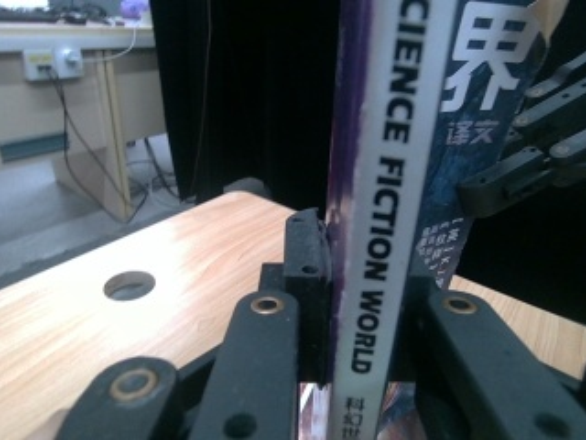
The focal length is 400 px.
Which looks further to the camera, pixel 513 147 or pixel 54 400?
pixel 54 400

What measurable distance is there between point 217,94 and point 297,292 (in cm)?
142.1

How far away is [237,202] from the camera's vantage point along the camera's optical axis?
582 mm

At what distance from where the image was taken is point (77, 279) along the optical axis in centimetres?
40.6

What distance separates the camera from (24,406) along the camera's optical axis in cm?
28.1

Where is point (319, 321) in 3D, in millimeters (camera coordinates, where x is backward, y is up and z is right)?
(-80, -21, 5)

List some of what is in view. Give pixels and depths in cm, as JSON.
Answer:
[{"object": "black spine lettering", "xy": [379, 211], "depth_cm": 5.5}]

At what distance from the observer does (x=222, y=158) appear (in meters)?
1.541

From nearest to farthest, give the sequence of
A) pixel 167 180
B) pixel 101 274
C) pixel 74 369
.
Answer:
pixel 74 369 → pixel 101 274 → pixel 167 180

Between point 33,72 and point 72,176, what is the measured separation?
0.632 meters

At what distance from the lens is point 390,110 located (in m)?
0.049

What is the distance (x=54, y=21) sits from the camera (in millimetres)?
1312

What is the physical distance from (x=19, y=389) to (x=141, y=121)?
4.659 feet

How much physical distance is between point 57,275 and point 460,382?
0.443 metres

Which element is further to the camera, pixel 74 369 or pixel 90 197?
pixel 90 197

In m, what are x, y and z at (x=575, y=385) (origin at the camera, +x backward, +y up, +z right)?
(-0.060, -0.025, 0.043)

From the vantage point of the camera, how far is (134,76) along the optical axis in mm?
1462

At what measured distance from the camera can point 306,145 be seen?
59.68 inches
